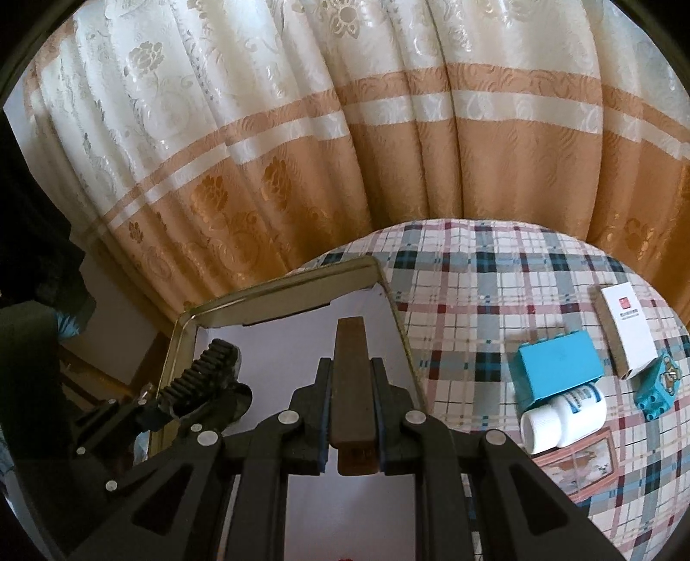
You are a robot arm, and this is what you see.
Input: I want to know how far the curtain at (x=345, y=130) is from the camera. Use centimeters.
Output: 28.4 cm.
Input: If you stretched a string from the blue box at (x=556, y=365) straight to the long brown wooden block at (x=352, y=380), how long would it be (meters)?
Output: 0.136 m.
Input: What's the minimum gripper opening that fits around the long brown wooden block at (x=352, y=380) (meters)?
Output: 0.015 m.
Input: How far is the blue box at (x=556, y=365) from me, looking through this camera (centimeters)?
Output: 12.7 cm.
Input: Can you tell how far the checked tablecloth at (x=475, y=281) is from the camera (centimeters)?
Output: 22.5 cm.
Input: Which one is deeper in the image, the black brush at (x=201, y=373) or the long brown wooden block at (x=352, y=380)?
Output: The black brush.
